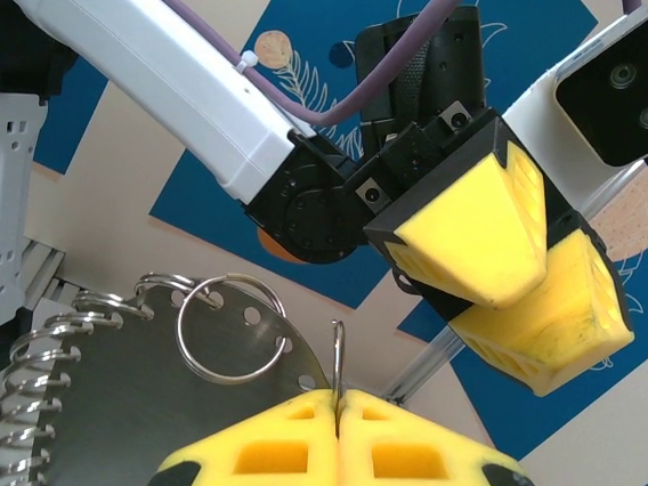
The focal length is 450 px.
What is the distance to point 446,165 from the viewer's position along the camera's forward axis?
146 millimetres

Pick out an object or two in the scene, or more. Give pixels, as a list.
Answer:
- thin grey metal disc (120, 412)

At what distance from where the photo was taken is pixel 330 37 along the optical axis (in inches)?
23.86

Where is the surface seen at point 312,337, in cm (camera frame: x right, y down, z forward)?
(-2.3, 18.8, 89.2)

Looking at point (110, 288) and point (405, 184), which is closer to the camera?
point (405, 184)

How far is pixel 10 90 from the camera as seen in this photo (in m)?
0.304

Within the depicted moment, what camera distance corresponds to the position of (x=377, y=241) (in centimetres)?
14.5

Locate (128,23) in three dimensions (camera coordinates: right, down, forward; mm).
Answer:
(-109, -122, 252)

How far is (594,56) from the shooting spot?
0.153 m

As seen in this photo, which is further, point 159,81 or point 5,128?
point 5,128

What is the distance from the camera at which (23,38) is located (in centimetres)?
28.9

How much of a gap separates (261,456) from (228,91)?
0.218 meters

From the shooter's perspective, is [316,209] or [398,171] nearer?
[398,171]

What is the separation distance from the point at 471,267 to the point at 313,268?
694mm

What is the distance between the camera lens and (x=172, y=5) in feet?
0.864

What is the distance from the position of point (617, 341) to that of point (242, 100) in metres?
0.210

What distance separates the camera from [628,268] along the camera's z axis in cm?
72.2

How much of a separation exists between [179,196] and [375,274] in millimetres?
372
